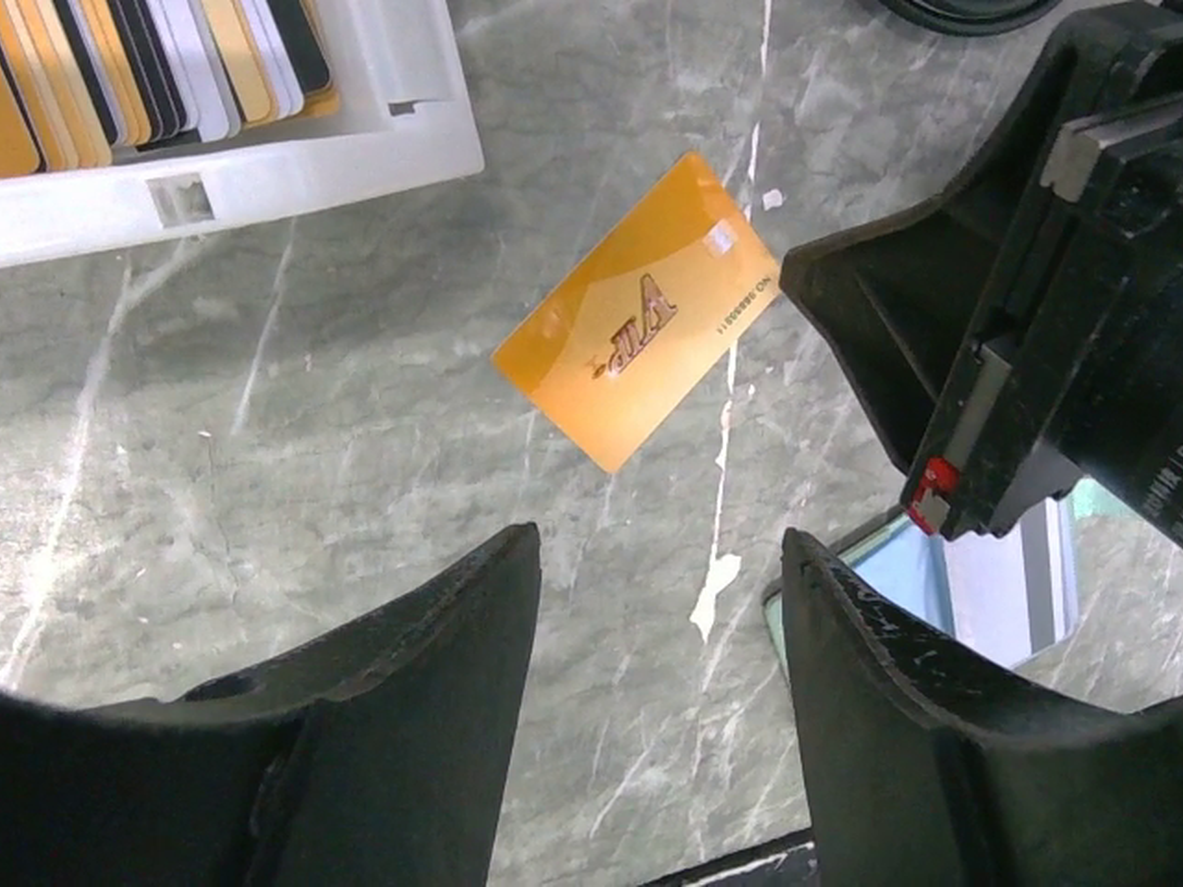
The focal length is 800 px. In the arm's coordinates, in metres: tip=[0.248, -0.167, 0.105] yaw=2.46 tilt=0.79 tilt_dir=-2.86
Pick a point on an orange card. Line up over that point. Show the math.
Orange card: at (642, 318)
Where the gripper would land: (506, 433)
Gap right in the picture ~ 0.042 m
Gap up in the picture ~ 0.031 m
Picture right, in the arm's axes = (cos(yaw), sin(yaw)) = (cos(2.46), sin(2.46)) = (-0.777, 0.630)
Picture up, in the arm's axes = (-sin(yaw), cos(yaw)) = (-0.630, -0.777)
Move = gap right * picture right + gap up * picture up = 0.042 * (-0.777, 0.630) + 0.031 * (-0.630, -0.777) = (-0.052, 0.002) m
Goal = tip + move = (0.248, -0.167) + (-0.052, 0.002) = (0.196, -0.165) m
Length of the move = sqrt((-0.052)**2 + 0.002**2) = 0.052 m
Lined up before the move (within 0.02 m)? 0.052 >= 0.02, so no
